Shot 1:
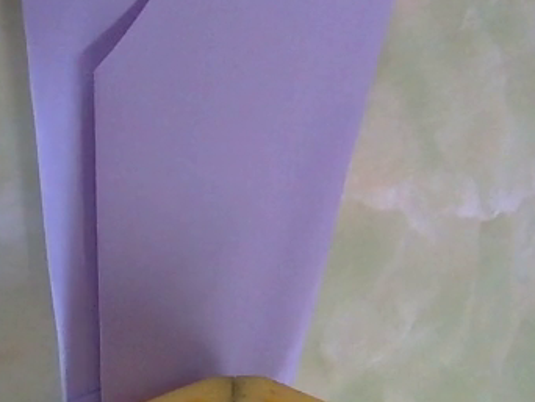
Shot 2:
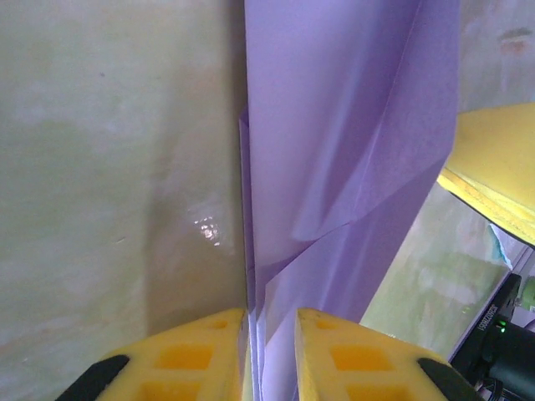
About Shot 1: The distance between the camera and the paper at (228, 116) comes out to 3.6 in.
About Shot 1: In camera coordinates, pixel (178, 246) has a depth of 3.5 in.
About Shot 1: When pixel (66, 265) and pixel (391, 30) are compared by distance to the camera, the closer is pixel (66, 265).
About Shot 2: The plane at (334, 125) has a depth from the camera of 4.1 in.
